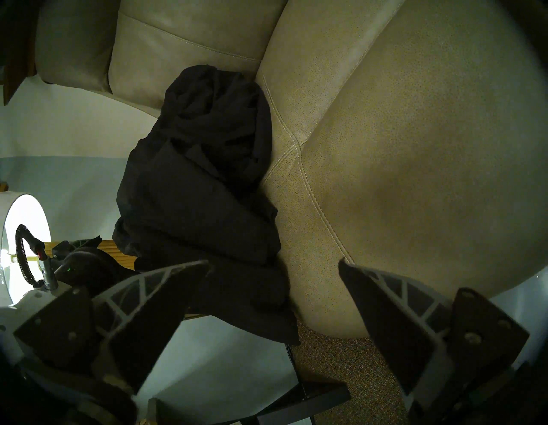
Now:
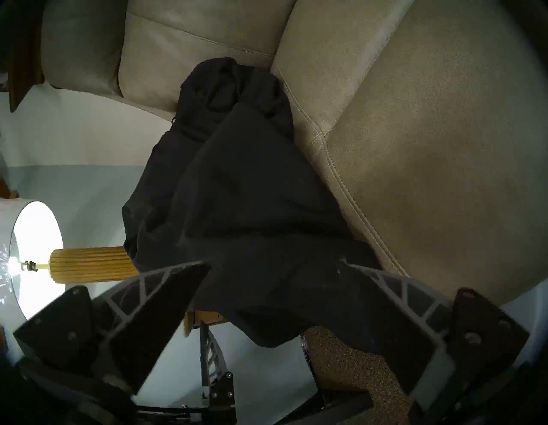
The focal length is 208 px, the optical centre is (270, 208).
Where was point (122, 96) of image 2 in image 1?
[111, 92]
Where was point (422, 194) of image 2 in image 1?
[376, 207]
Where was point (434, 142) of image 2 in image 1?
[388, 163]
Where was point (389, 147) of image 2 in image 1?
[351, 163]
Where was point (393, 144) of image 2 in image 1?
[354, 161]
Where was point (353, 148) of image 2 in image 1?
[322, 162]
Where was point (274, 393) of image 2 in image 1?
[256, 384]
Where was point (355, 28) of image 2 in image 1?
[332, 47]
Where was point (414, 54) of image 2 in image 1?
[380, 79]
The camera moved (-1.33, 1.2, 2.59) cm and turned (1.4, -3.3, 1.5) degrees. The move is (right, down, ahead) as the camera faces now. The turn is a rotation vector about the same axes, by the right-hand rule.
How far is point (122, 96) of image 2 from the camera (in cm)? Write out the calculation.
Match in image 1: (111, 92)
Lens distortion: too large to triangulate
Depth by eye ≈ 52.0 cm
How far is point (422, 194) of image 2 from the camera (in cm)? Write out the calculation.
Match in image 1: (376, 207)
Lens distortion: too large to triangulate
Depth by eye ≈ 15.2 cm
